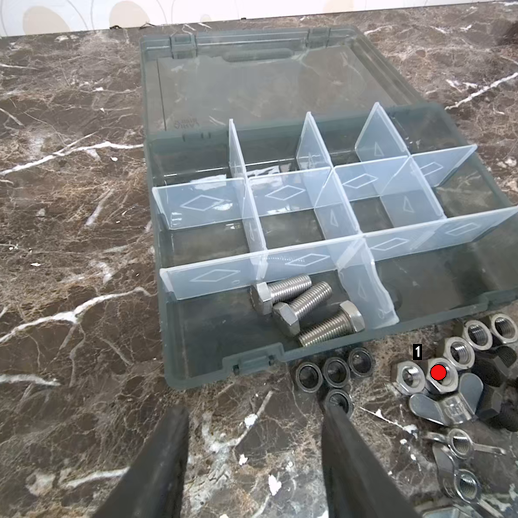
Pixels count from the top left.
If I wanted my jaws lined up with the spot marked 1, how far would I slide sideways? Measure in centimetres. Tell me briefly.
Just about 15 centimeters right.

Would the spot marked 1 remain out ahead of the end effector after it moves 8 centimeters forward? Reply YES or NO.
YES

